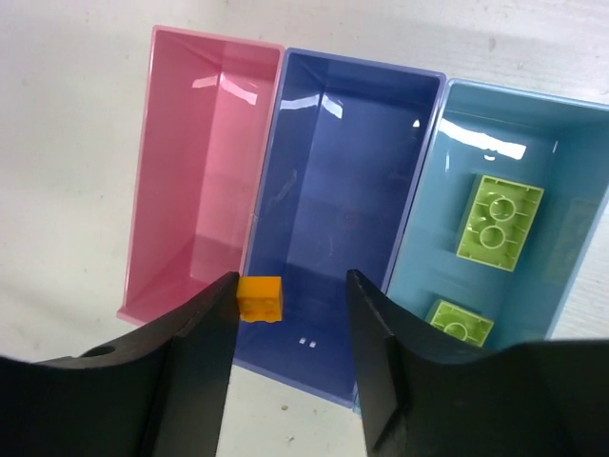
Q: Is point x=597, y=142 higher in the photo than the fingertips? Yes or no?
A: yes
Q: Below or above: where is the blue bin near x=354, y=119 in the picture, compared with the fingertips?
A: above
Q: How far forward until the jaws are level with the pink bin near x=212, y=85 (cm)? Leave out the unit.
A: 15.7
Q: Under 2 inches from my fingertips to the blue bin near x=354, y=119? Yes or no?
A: no
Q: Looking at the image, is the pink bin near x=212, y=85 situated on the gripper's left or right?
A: left
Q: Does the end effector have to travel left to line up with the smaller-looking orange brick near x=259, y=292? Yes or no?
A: yes
